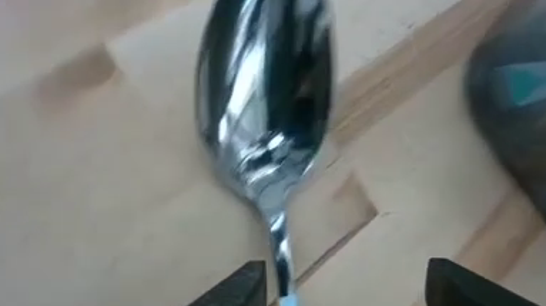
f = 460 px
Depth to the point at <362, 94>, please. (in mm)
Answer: 161mm
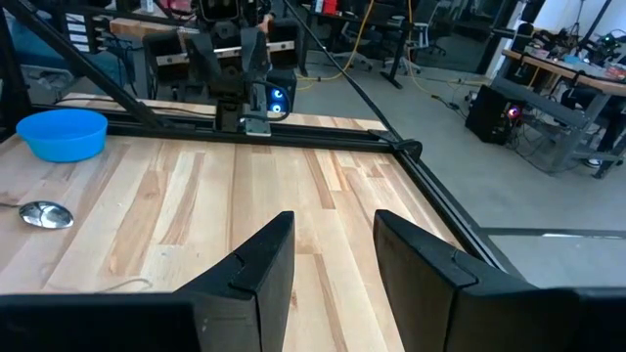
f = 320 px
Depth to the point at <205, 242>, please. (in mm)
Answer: 414mm
